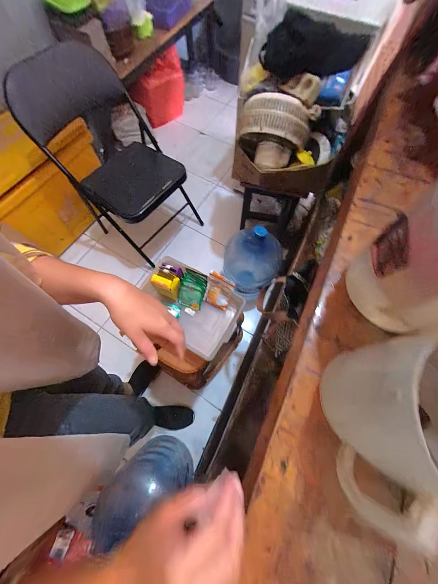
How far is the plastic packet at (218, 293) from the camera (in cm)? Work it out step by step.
Endpoints: (223, 277), (212, 305)
Physical size ~ 8.9 cm
Size in pixels = sqrt((223 - 212)**2 + (305 - 277)**2) = 30 px
Focal length ~ 220 px
Distance = focal length * physical size / size in pixels = 220 * 8.9 / 30 = 65.3 cm
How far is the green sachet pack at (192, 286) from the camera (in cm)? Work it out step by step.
Endpoints: (198, 271), (186, 307)
Physical size ~ 11.2 cm
Size in pixels = sqrt((198 - 186)**2 + (307 - 271)**2) = 38 px
Distance = focal length * physical size / size in pixels = 220 * 11.2 / 38 = 64.8 cm
